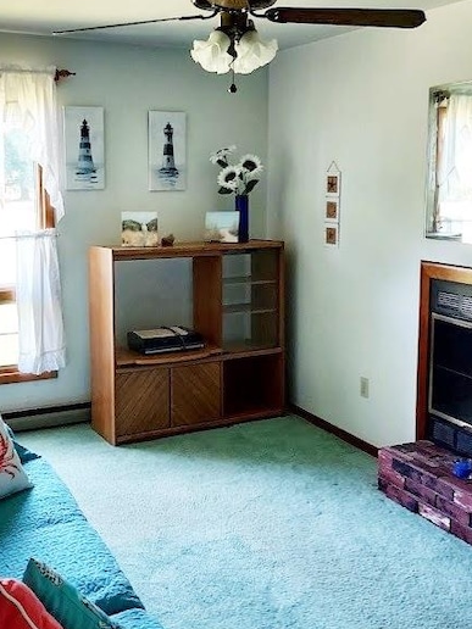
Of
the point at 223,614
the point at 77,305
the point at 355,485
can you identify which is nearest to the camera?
the point at 223,614

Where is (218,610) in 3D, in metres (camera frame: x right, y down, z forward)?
(-0.07, 1.11, 2.84)

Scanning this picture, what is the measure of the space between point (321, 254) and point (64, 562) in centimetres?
301

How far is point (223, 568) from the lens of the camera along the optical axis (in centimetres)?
314

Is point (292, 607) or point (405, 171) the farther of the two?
point (405, 171)

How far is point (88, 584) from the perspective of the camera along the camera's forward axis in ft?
7.10

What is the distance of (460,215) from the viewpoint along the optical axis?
374 centimetres

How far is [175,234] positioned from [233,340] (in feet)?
2.87

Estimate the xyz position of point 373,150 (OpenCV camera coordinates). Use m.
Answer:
(0.80, -0.96, 4.29)

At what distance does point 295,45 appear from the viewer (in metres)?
4.86

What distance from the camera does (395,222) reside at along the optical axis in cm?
417

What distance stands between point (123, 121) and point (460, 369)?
260 cm

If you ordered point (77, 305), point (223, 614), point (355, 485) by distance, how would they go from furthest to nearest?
point (77, 305) > point (355, 485) > point (223, 614)

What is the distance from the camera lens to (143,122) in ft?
15.8

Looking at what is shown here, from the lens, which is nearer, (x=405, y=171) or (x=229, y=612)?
(x=229, y=612)

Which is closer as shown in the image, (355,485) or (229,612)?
(229,612)

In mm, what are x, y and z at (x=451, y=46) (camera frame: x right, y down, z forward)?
(1083, -1346, 3685)

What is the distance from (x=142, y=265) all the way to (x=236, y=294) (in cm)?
77

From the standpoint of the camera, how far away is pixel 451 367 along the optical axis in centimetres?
389

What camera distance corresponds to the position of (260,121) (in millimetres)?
5258

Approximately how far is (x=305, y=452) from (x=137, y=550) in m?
1.50

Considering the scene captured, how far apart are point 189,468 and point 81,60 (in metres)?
2.60

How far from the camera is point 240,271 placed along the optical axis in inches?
208
